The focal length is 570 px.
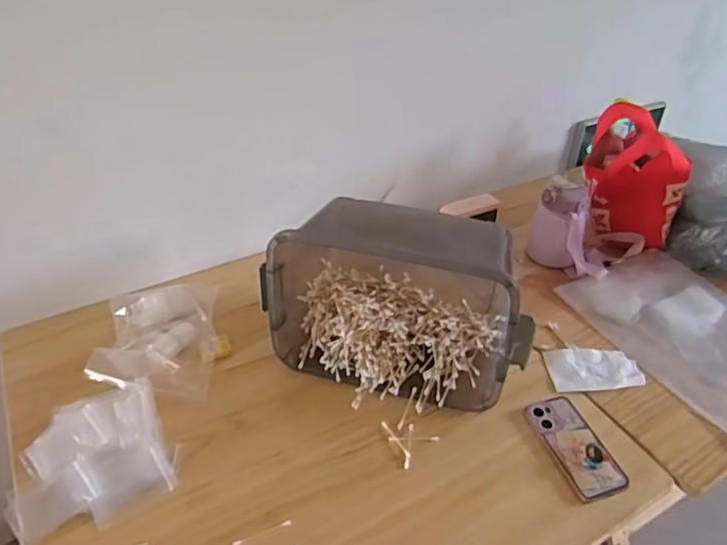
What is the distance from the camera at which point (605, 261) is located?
46.72 inches

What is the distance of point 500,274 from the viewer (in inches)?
28.87

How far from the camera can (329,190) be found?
1.183 m

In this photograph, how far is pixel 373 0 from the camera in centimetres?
114.1

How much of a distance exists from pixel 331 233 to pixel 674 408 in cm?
61.1

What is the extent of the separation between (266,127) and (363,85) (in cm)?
23.2

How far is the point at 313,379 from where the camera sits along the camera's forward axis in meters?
0.909

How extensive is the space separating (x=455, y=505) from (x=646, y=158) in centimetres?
82.9

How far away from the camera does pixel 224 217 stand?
3.578 feet

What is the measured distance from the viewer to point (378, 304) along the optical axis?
3.114 ft

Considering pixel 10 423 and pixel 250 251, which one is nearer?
pixel 10 423

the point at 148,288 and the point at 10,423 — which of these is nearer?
the point at 10,423

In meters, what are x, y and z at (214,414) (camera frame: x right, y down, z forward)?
(-0.225, 0.215, 0.869)

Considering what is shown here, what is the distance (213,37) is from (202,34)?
20mm

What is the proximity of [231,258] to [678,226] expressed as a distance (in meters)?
0.991

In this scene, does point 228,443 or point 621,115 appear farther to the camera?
point 621,115

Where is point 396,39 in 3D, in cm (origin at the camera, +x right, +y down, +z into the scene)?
(7.1, -48.8, 118.5)

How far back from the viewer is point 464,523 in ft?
2.463

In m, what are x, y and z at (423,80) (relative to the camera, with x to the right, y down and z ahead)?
(0.134, -0.423, 1.243)

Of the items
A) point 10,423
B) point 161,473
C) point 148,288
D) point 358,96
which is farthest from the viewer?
point 358,96

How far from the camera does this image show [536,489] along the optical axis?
0.773m

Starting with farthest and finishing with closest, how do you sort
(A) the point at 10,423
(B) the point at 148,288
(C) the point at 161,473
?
(B) the point at 148,288
(A) the point at 10,423
(C) the point at 161,473

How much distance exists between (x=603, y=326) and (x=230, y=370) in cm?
66.8
